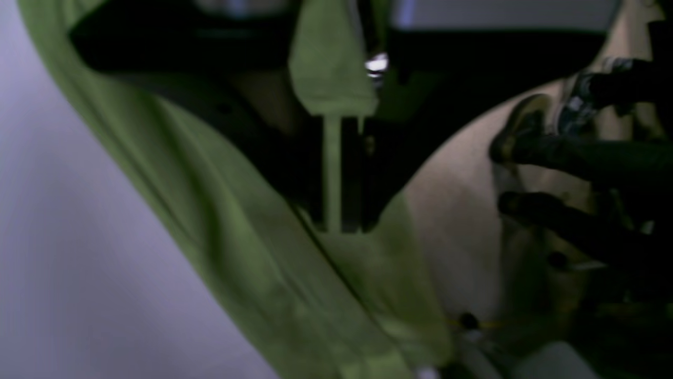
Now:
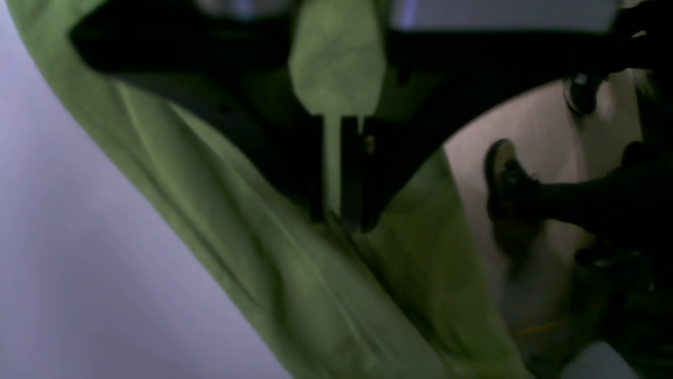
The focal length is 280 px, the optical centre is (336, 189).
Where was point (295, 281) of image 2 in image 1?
[232, 225]
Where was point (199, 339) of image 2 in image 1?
[136, 265]
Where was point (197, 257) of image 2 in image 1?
[136, 189]
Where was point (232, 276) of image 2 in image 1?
[169, 211]
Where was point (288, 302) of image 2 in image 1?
[223, 243]
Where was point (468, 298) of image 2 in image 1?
[399, 263]
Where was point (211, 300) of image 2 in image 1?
[149, 232]
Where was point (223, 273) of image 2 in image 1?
[160, 207]
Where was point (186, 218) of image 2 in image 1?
[126, 150]
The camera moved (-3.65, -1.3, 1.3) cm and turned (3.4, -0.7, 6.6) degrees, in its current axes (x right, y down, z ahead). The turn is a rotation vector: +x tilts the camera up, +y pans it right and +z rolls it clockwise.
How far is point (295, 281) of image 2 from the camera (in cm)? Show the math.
Match in image 1: (232, 225)
Lens distortion: small
With the camera's turn undone = (232, 225) rotated by (-3.4, 0.7, -6.6) degrees = (241, 253)
Shift in x = 241 - 295 = -54 px
Pixels from centre = 241 - 336 = -95 px
Depth = (focal length * move right - pixels from centre * move ahead) / shift = (280 * (-3.65) - (-95) * 1.3) / (-54) = (-1022 - (-123.5)) / (-54) = -898.5 / (-54) = 16.6 cm
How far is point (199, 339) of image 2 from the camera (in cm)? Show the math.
Match in image 1: (136, 265)
Lens distortion: small
With the camera's turn undone = (136, 265) rotated by (-3.4, 0.7, -6.6) degrees = (148, 305)
Shift in x = 148 - 199 = -51 px
Pixels from centre = 148 - 336 = -188 px
Depth = (focal length * move right - pixels from centre * move ahead) / shift = (280 * (-3.65) - (-188) * 1.3) / (-51) = (-1022 - (-244.4)) / (-51) = -777.6 / (-51) = 15.2 cm
